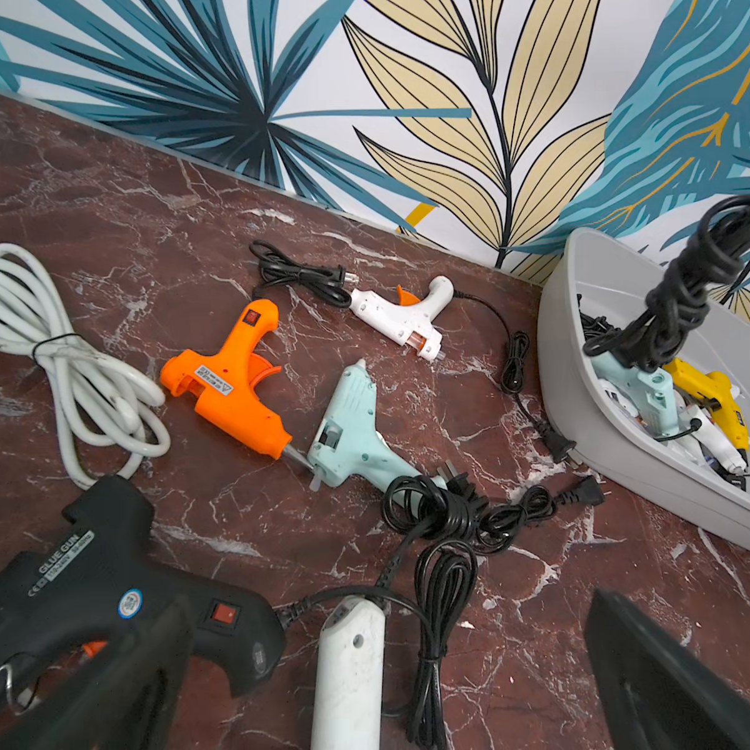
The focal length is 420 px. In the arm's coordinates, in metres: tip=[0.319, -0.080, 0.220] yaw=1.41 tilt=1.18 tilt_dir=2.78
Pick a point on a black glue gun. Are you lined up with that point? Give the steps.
Black glue gun: at (91, 592)
Going straight down, the gripper lands at: (250, 670)
Gap right in the image ≈ -0.081 m
Gap up in the image ≈ 0.029 m
Image right, in the arm's axes = (cos(yaw), sin(yaw)) = (cos(1.41), sin(1.41)) = (0.160, 0.987)
Image up, in the arm's axes = (-sin(yaw), cos(yaw)) = (-0.987, 0.160)
Move = gap right · image right + gap up · image up = -0.081 · (0.160, 0.987) + 0.029 · (-0.987, 0.160) = (-0.042, -0.075) m
Goal = tip + move = (0.319, -0.080) + (-0.042, -0.075) = (0.277, -0.155) m
Distance to move = √((-0.042)² + (-0.075)²) = 0.086 m
Lined up (within 0.02 m)? 0.086 ≥ 0.02, so no
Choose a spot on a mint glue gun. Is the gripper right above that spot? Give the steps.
Mint glue gun: at (349, 449)
Going straight down, the gripper lands at: (250, 670)
Gap right in the image ≈ 0.053 m
Gap up in the image ≈ 0.137 m
Image right, in the arm's axes = (cos(yaw), sin(yaw)) = (cos(1.41), sin(1.41)) = (0.160, 0.987)
Image up, in the arm's axes = (-sin(yaw), cos(yaw)) = (-0.987, 0.160)
Move = gap right · image right + gap up · image up = 0.053 · (0.160, 0.987) + 0.137 · (-0.987, 0.160) = (-0.127, 0.074) m
Goal = tip + move = (0.319, -0.080) + (-0.127, 0.074) = (0.192, -0.006) m
Distance to move = √((-0.127)² + 0.074²) = 0.147 m
Lined up (within 0.02 m)? 0.147 ≥ 0.02, so no
